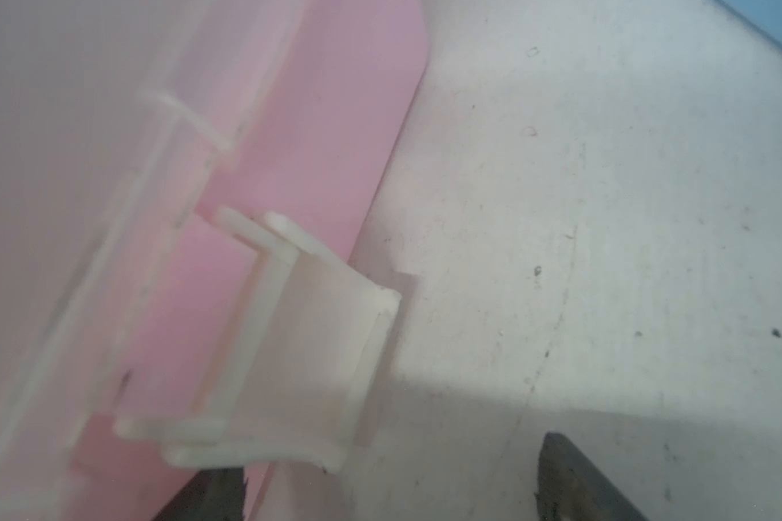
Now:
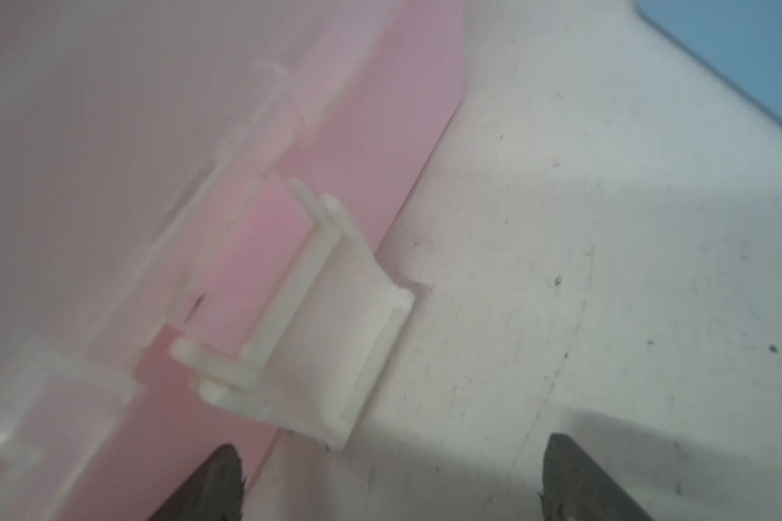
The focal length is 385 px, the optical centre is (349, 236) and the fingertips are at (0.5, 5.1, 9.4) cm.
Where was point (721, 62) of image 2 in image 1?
out of view
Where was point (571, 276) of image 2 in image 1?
[552, 264]
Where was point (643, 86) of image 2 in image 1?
[632, 25]
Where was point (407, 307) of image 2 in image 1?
[394, 308]
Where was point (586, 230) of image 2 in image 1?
[568, 209]
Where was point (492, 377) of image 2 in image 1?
[471, 383]
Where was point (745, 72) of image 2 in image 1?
[746, 1]
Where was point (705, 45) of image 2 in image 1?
out of view
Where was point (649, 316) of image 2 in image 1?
[637, 304]
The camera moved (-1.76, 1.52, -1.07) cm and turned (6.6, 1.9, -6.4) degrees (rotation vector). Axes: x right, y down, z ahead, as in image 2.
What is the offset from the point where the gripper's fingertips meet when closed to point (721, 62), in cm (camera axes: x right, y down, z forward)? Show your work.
In image 1: out of view, so can't triangulate
Depth by eye ~ 13.7 cm
Right of the camera ~ 13.3 cm
Down from the camera ~ -5.8 cm
Offset = (right, down, depth) - fingertips = (13.3, -5.8, 13.7) - (0.5, 5.1, 9.4) = (12.8, -10.9, 4.3) cm
Between the fingers? no
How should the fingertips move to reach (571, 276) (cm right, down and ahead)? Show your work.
In image 1: (552, 264)
Lens distortion: small
With the camera's turn undone = (552, 264) rotated by (-6.6, -1.9, 6.4) degrees = (533, 330)
Disparity in y = 330 - 276 = 54 px
Pixels from centre = 330 - 236 = 94 px
Depth = (focal length * move down - pixels from centre * move ahead) / disparity = (385 * 1.52 - 94 * (-1.07)) / 54 = (585.2 - (-100.58)) / 54 = 685.78 / 54 = 12.7 cm
Right of the camera = (x - centre x) * depth / focal length = (571 - 349) * 12.7 / 385 = 7.3 cm
Down from the camera = (y - centre y) * depth / focal length = (276 - 236) * 12.7 / 385 = 1.3 cm
Offset = (right, down, depth) - fingertips = (7.3, 1.3, 12.7) - (0.5, 5.1, 9.4) = (6.8, -3.8, 3.3) cm
Between the fingers? no
